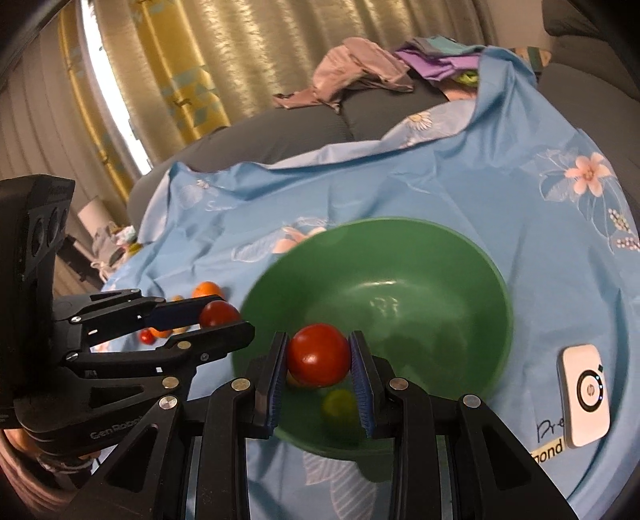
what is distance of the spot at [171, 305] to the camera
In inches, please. 5.0 inches
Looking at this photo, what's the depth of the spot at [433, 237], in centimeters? 18.1 centimeters
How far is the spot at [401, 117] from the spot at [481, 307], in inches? 17.4 inches
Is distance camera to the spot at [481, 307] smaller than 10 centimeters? no
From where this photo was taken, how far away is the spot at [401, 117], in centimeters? 41.2 centimeters
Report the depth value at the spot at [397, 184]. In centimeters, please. 33.6 centimeters
